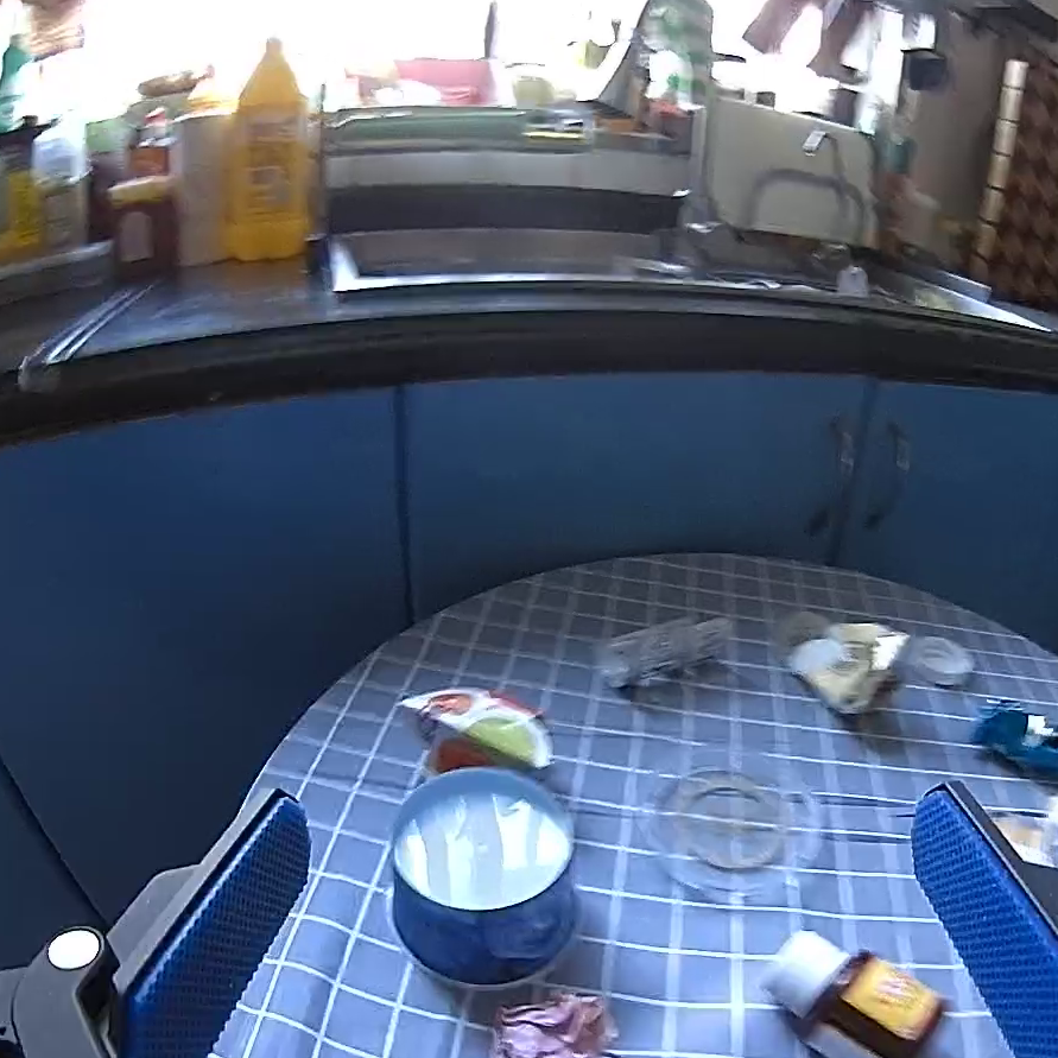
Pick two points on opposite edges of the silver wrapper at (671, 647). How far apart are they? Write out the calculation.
True span ≈ 8.3 cm
Opposite edges: (597, 668), (731, 632)
Apparent span = √((731 - 597)² + (668 - 632)²) = 139 px
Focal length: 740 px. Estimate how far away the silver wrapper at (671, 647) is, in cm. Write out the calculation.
Depth = focal length · true span / apparent span = 740 · 8.3 / 139 = 44.2 cm
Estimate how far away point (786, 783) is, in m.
0.372
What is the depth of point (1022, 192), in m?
0.935
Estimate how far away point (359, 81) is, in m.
0.635
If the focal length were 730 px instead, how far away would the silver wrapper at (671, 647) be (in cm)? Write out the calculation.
Depth = focal length · true span / apparent span = 730 · 8.3 / 139 = 43.6 cm
